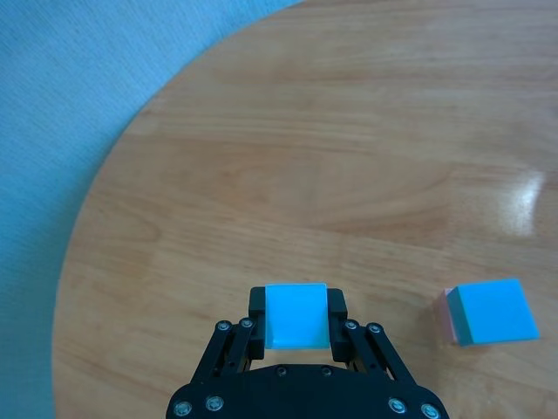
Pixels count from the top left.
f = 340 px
[request] Would you say the light blue block at (297, 325) is wider than 7 centimeters? True or false?
[reply] false
